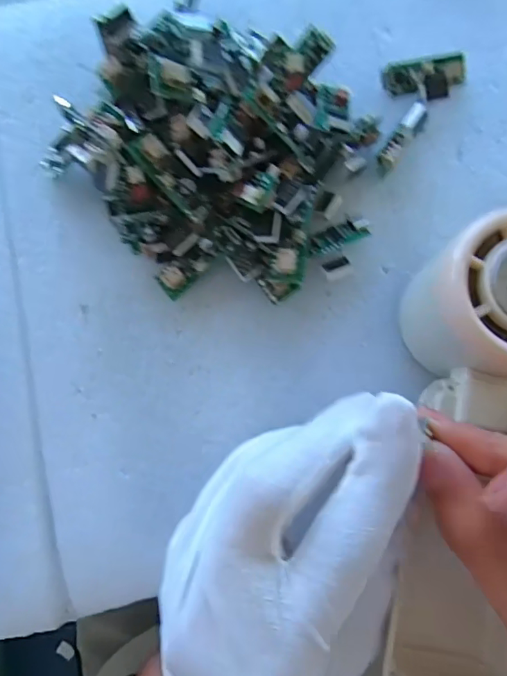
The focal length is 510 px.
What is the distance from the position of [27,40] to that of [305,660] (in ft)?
0.90

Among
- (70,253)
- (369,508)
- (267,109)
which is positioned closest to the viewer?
(369,508)

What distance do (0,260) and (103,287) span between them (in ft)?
0.15

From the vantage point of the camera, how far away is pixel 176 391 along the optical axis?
214 millimetres

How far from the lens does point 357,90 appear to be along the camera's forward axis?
23.6 centimetres

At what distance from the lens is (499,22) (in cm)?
24.6

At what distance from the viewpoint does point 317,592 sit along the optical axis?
140 mm

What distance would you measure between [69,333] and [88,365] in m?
0.02

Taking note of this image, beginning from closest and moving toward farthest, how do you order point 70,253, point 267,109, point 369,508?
1. point 369,508
2. point 267,109
3. point 70,253

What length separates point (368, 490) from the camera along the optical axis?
0.487 ft

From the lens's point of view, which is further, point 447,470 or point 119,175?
point 119,175

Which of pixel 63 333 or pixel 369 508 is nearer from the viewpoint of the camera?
pixel 369 508

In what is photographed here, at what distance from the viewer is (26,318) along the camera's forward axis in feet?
0.71

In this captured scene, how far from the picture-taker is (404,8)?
0.807ft

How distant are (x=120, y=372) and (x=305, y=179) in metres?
0.11

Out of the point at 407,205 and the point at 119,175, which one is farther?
the point at 407,205

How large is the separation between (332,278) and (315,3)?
141mm

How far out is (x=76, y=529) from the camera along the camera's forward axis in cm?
20.4

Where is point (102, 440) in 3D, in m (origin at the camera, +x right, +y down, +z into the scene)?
(-0.063, 0.042, 0.210)

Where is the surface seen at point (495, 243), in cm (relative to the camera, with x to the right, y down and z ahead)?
(8.1, -3.2, 17.0)

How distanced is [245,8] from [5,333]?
0.622ft

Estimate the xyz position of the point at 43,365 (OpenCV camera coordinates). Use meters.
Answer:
(-0.088, 0.011, 0.212)

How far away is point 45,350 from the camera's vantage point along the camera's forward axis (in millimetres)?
213
